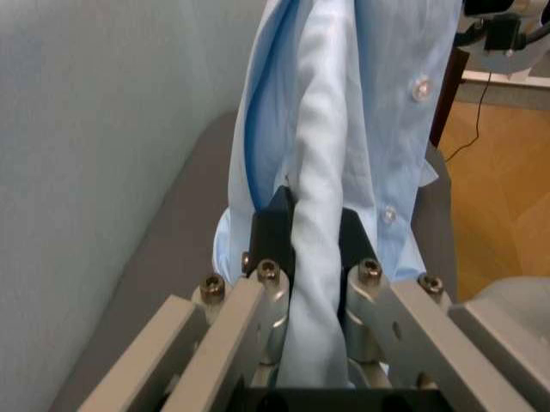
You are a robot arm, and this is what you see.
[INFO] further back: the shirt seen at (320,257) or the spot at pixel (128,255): The spot at pixel (128,255)
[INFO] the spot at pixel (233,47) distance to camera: 69.3 cm
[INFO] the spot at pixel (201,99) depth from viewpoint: 75.7 cm
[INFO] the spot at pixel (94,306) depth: 52.0 cm
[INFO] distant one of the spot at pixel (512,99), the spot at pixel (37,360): The spot at pixel (512,99)
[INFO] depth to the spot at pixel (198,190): 66.8 cm
